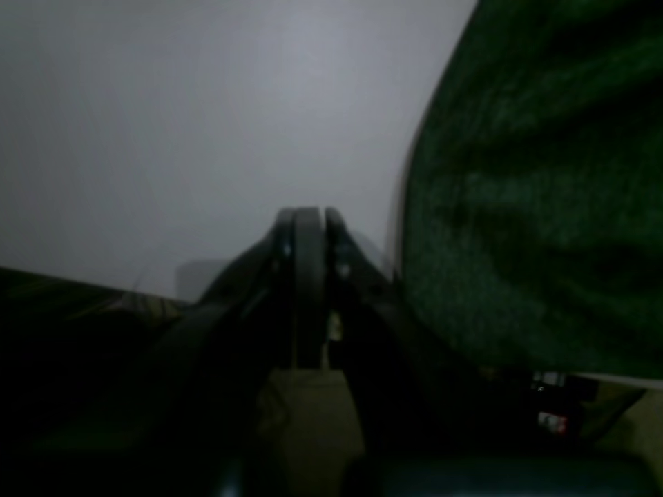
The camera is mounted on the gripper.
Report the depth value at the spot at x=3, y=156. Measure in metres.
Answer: 0.161
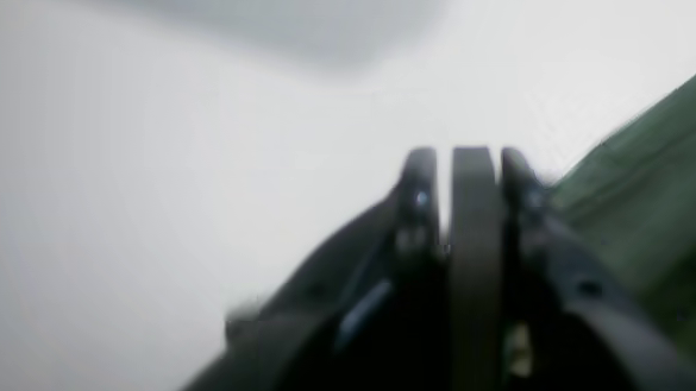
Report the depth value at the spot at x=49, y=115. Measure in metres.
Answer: 0.250
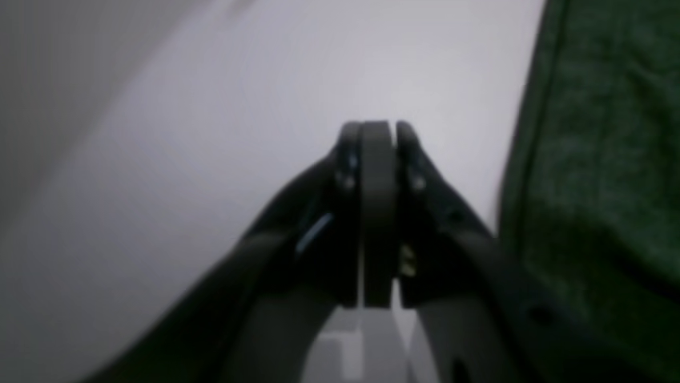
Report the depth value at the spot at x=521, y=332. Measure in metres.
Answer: 0.057
